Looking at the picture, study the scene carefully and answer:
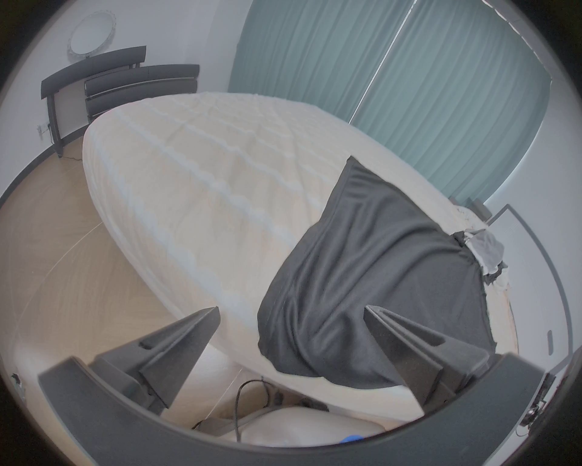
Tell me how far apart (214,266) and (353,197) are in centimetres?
21.8

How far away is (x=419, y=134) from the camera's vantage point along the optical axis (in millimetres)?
1047

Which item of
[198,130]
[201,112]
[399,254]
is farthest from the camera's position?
[201,112]

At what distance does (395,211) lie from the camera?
26.7cm

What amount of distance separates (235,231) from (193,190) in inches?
2.63

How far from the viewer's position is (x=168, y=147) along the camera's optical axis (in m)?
0.171

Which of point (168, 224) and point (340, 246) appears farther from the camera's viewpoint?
point (340, 246)

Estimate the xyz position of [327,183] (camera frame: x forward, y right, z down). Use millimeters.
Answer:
(247, 60, -82)

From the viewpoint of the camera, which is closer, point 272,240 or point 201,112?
point 272,240

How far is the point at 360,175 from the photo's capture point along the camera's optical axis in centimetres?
30.9

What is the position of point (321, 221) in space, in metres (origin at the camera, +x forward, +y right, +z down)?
(0.179, 0.036, -0.013)

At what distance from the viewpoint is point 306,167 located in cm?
25.5

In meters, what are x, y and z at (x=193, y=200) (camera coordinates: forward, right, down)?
(0.139, -0.095, -0.032)

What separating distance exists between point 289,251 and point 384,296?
4.36 inches

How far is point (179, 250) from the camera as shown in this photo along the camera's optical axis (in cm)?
11.6

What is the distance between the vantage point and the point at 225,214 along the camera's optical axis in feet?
0.468

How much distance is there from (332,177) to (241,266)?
221mm

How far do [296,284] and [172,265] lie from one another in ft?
0.353

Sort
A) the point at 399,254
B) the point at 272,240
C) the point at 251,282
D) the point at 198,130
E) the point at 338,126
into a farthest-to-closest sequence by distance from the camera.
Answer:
the point at 338,126 → the point at 198,130 → the point at 399,254 → the point at 272,240 → the point at 251,282

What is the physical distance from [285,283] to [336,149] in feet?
1.324

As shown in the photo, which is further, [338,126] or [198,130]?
[338,126]

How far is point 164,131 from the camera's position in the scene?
191mm

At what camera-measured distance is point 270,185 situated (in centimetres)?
19.0
